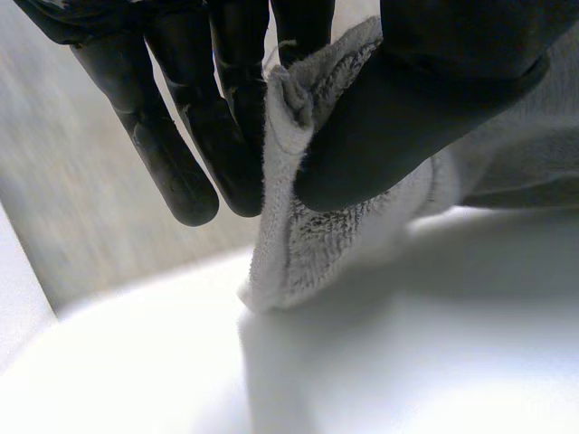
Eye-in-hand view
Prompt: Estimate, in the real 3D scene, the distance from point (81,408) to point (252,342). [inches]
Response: about 6.6in

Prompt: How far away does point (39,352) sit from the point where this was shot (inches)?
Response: about 18.6in

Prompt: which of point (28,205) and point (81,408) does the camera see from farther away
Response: point (28,205)

